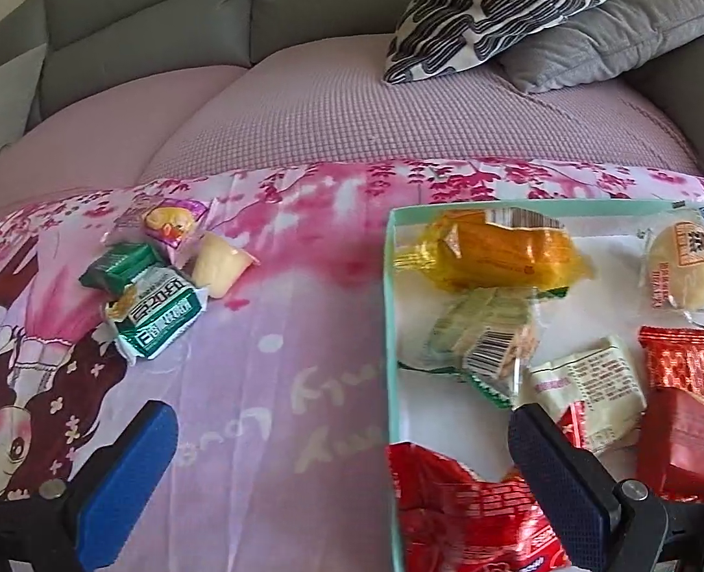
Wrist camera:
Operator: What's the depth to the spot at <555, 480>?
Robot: About 7.7 centimeters.
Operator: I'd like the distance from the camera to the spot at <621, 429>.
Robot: Close to 14.3 centimeters.
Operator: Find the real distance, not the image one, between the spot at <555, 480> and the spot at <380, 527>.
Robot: About 10.2 centimeters, straight-line.
